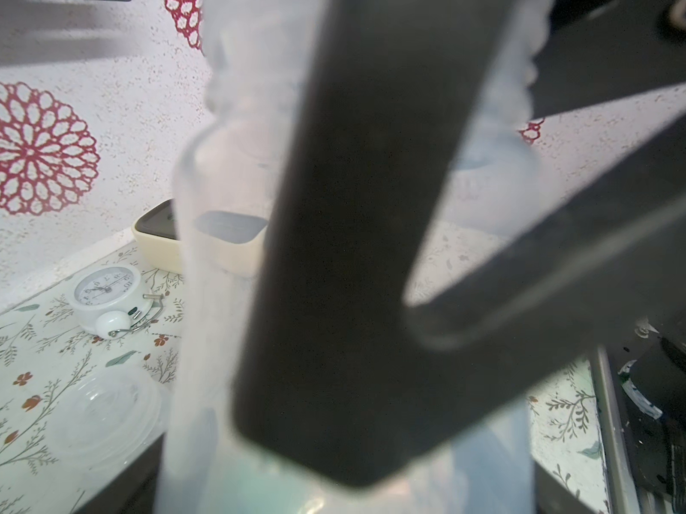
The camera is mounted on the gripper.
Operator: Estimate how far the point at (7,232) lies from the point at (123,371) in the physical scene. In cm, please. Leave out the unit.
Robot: 28.5
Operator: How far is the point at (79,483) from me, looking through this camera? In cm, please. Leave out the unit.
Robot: 25.1
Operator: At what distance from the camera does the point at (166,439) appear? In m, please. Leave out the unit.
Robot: 0.076
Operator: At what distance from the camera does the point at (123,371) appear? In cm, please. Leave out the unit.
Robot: 32.9
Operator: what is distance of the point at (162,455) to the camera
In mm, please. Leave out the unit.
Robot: 72
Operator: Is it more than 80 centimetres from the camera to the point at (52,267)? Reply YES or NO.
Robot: NO
